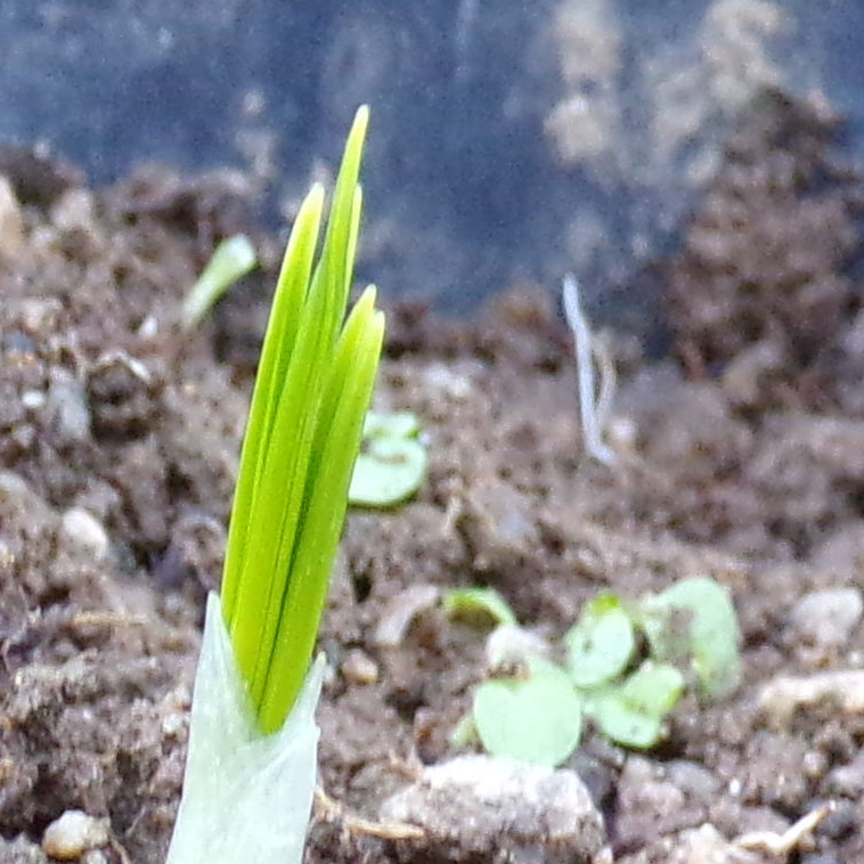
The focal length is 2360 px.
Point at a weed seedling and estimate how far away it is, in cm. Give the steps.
Pixel: (598, 669)
Opposite edges: (470, 706), (736, 633)
Size in pixels = √((736 - 470)² + (706 - 633)²) = 276 px
Physical size ≈ 1.6 cm
Depth = focal length · physical size / size in pixels = 2360 · 1.6 / 276 = 13.7 cm
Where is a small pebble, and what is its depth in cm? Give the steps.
Pixel: (502, 817)
Opposite edges: (384, 801), (605, 834)
Size in pixels = √((605 - 384)² + (834 - 801)²) = 223 px
Physical size ≈ 1.1 cm
Depth = focal length · physical size / size in pixels = 2360 · 1.1 / 223 = 11.6 cm
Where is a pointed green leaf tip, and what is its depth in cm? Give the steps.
Pixel: (302, 447)
Opposite edges: (262, 728), (356, 111)
Size in pixels = √((356 - 262)² + (728 - 111)²) = 624 px
Physical size ≈ 2.8 cm
Depth = focal length · physical size / size in pixels = 2360 · 2.8 / 624 = 10.6 cm
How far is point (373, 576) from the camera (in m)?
0.14
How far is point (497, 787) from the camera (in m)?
0.12
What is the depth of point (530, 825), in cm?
12.1
